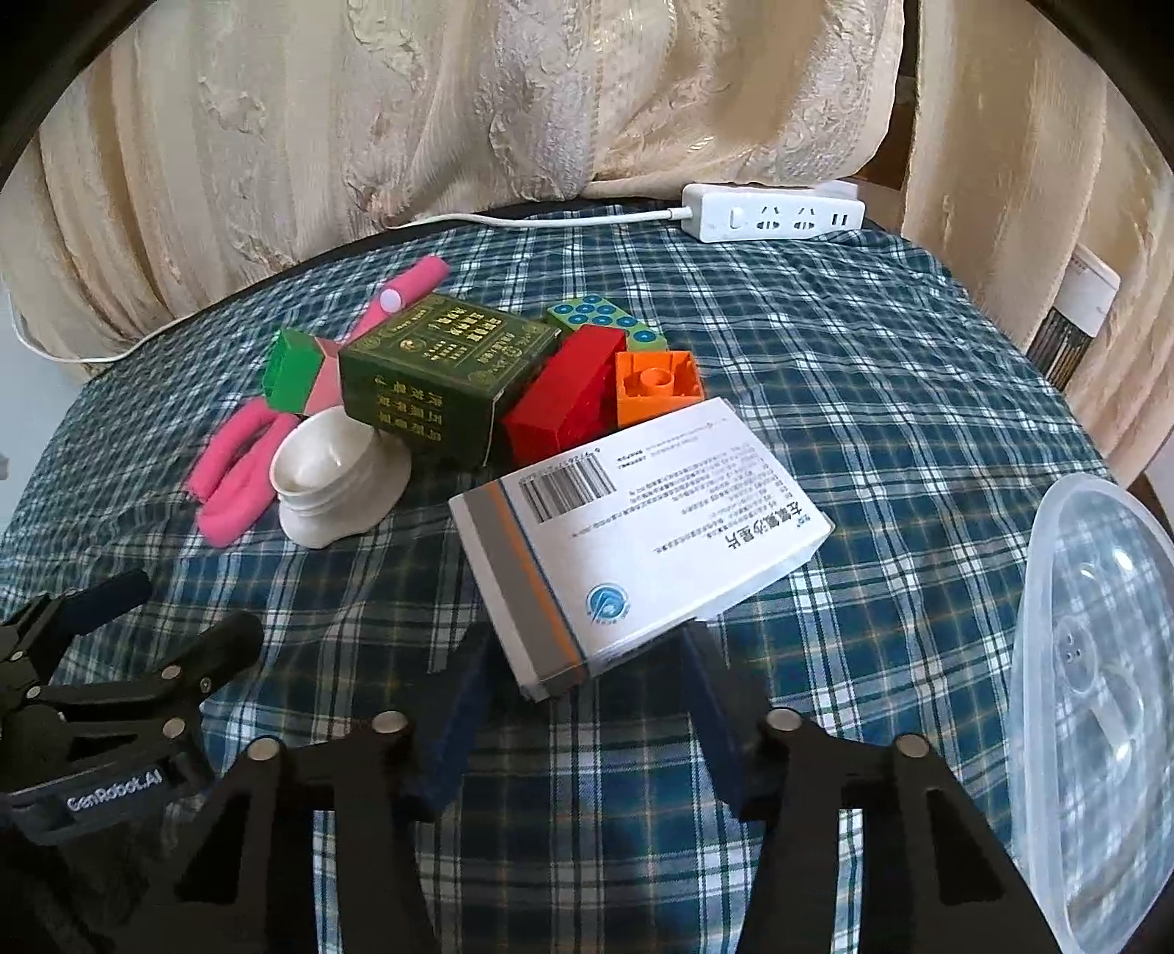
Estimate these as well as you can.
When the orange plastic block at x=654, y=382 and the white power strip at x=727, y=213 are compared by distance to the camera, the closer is the orange plastic block.
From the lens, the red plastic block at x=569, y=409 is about 0.14 m away.
